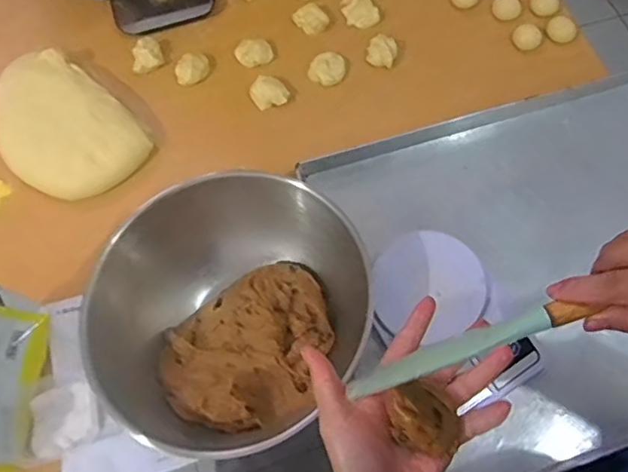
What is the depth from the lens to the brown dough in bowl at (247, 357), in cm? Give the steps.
Opposite edges: (165, 346), (334, 346)
Actual size across the line of sight ≈ 16.9 cm
Size in the image = 334 - 165 = 169 px
Focal length ≈ 570 px
Depth = focal length · actual size / size in the image = 570 · 16.9 / 169 = 57.0 cm
